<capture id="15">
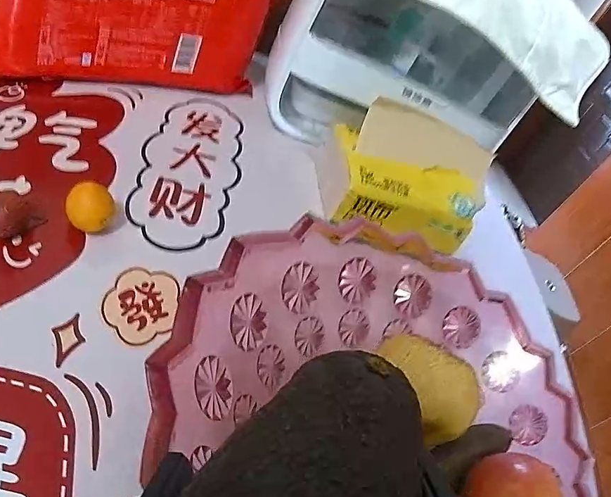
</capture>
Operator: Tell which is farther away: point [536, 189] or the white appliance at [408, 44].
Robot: point [536, 189]
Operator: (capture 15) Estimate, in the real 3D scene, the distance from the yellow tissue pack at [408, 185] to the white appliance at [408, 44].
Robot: 145 mm
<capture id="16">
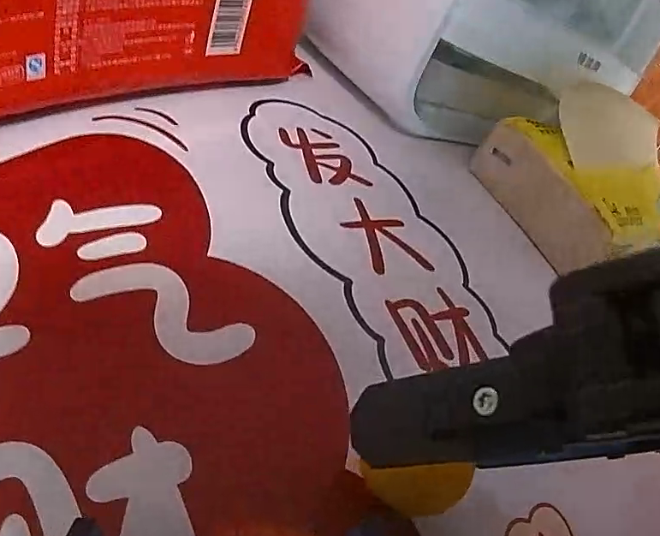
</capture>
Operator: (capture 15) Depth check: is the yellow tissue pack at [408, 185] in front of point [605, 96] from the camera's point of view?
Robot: yes
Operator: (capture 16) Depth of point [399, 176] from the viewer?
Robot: 288 mm
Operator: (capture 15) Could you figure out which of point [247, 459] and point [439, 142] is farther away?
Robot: point [439, 142]
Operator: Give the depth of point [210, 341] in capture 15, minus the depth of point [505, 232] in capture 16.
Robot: -113 mm
